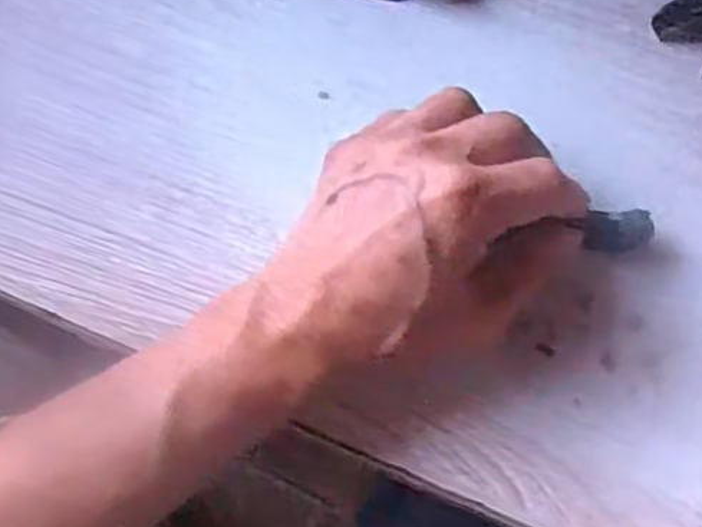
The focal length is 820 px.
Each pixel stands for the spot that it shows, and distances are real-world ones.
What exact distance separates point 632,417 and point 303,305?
14.5 centimetres

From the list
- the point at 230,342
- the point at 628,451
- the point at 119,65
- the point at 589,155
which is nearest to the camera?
the point at 230,342

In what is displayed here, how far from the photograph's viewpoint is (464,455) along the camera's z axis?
0.334 meters

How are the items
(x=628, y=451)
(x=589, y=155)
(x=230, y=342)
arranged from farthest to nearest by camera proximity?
1. (x=589, y=155)
2. (x=628, y=451)
3. (x=230, y=342)

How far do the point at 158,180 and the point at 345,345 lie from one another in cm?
14.5

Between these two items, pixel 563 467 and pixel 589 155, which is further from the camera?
pixel 589 155

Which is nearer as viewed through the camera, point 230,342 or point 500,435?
point 230,342

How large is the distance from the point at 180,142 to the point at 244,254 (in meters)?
0.072

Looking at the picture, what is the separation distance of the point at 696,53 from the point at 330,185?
196mm

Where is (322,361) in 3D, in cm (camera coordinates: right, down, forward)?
(-1.1, 3.5, 29.9)

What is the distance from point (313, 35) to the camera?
398 mm

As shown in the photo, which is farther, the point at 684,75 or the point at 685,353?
the point at 684,75

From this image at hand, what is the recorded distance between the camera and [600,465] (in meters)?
0.333

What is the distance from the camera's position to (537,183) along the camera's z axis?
307 mm

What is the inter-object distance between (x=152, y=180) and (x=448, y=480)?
19.3cm

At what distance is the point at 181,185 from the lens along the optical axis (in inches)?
15.23

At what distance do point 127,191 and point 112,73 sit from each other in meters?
0.066

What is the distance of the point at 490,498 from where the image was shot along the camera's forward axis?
329 mm

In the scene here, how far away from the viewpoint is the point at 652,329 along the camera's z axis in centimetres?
34.8

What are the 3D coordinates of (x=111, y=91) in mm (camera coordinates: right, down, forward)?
(-121, -86, 403)

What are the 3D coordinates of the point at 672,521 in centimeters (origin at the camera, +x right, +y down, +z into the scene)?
(12.4, 10.0, 32.4)

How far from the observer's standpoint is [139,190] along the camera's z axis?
385 mm

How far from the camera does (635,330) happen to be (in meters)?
0.348
